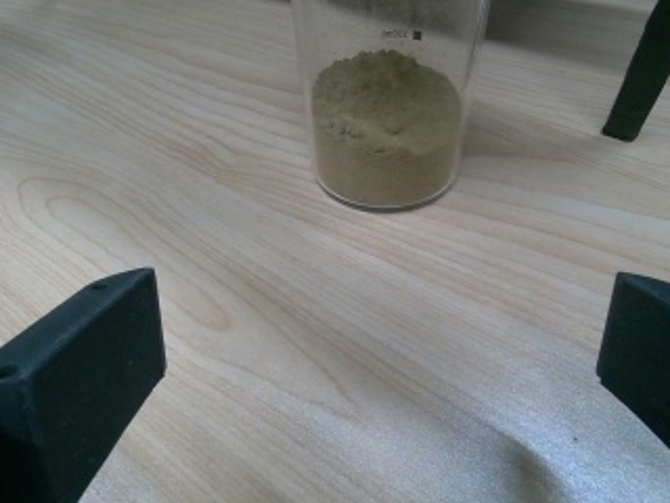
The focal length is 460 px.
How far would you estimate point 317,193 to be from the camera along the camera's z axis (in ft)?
0.69

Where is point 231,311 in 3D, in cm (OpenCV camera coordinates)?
(-3.8, 2.2, 16.8)

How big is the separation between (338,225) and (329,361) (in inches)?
2.54

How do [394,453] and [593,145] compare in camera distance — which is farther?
[593,145]

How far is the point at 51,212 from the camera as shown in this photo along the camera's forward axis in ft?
0.69

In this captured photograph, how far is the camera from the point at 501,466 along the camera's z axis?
0.420ft

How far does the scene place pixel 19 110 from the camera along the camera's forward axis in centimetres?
27.6

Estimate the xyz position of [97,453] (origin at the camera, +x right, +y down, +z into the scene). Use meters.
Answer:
(-0.037, 0.031, 0.070)

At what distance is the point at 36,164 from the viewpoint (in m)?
0.23

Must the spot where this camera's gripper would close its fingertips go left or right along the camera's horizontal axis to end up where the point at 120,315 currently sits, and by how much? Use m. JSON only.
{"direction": "left", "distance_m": 0.047}

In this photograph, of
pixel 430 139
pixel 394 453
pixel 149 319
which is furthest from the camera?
pixel 430 139

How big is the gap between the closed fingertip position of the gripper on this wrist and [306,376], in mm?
54

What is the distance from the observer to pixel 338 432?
137 mm

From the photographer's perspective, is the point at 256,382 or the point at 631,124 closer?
the point at 256,382

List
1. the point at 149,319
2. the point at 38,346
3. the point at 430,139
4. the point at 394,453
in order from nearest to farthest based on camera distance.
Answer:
the point at 38,346
the point at 149,319
the point at 394,453
the point at 430,139

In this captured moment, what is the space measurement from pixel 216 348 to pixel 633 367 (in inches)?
4.82

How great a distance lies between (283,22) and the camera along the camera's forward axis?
1.162 feet

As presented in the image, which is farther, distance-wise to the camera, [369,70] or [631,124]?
[631,124]

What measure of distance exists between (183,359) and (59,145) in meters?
0.16

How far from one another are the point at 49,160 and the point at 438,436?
0.23m

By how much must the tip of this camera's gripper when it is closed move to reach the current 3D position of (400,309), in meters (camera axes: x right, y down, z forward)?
(0.014, 0.014, 0.053)

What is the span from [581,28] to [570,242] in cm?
21.6

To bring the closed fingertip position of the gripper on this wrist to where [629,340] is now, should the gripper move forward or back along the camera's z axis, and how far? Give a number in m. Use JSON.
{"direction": "back", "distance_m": 0.031}

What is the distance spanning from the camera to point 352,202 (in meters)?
0.20

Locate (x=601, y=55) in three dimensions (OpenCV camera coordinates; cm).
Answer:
(16.8, -12.3, 28.3)

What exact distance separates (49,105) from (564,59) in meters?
0.32

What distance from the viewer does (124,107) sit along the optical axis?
272 millimetres
